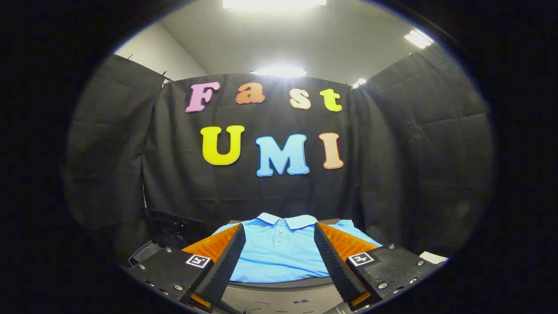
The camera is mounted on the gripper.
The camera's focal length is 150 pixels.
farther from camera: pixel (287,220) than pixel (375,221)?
no
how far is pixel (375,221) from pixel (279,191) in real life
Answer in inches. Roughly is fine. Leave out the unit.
28
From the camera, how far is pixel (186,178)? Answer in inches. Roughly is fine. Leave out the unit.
34
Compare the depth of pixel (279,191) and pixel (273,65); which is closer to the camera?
pixel (279,191)
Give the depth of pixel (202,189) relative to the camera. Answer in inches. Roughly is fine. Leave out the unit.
35
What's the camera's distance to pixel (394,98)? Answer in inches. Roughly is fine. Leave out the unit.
26
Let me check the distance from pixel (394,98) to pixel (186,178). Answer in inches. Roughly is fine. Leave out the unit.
61
